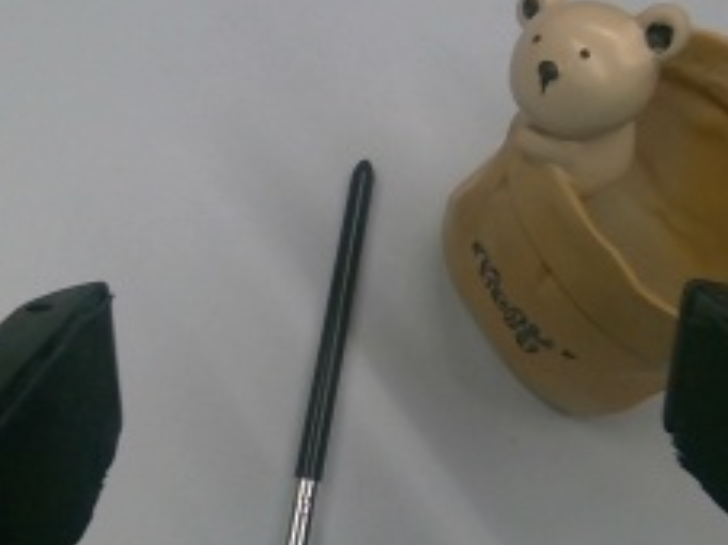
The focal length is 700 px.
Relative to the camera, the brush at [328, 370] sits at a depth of 20.2 cm.
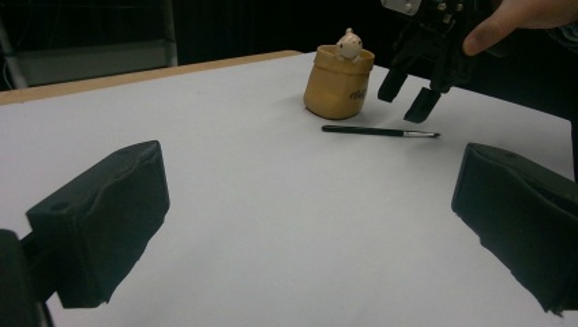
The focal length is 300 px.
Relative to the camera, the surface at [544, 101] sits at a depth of 63.9 cm.
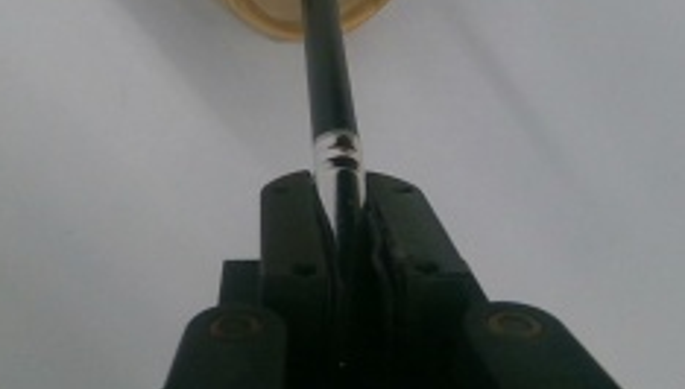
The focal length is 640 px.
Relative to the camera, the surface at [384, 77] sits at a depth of 27.0 cm.
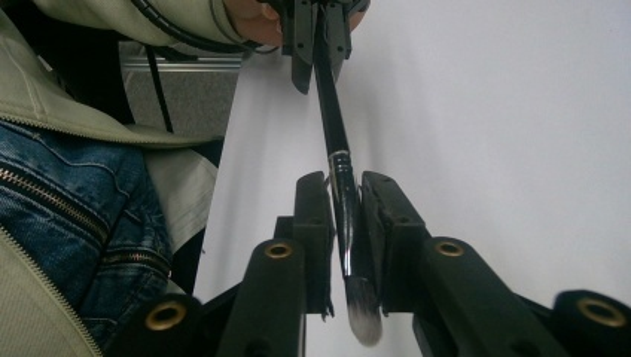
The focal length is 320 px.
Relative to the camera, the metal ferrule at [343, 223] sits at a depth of 8.8 cm.
